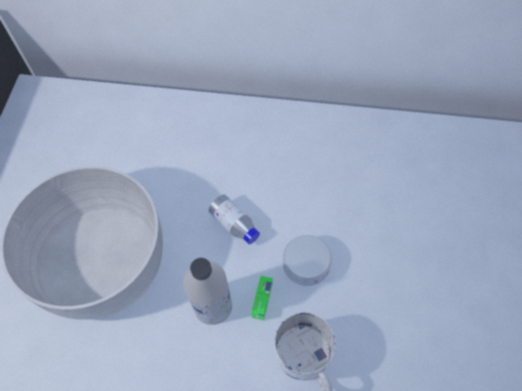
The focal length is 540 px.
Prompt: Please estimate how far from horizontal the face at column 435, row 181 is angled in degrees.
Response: 0

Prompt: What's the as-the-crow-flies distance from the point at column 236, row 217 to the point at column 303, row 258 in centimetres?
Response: 13.8

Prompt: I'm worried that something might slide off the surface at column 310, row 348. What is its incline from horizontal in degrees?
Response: 0

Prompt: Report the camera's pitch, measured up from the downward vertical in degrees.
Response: 28

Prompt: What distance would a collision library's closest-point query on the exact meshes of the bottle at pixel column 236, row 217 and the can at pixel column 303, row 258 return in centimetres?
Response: 5.3

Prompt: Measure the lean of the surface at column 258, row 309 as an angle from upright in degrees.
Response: 90

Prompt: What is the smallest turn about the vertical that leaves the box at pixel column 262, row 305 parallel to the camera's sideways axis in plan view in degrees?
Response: 77

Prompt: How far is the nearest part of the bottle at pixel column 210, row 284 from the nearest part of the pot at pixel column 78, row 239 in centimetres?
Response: 6.5

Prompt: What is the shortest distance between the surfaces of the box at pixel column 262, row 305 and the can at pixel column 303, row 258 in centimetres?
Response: 2.7

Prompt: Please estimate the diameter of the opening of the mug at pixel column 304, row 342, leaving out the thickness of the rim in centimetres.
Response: 9.0

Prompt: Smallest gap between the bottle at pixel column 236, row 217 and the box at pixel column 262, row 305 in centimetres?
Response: 6.4

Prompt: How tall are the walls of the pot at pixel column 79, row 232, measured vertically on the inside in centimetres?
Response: 11.7

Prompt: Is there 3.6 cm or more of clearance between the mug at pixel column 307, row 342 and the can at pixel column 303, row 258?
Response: yes

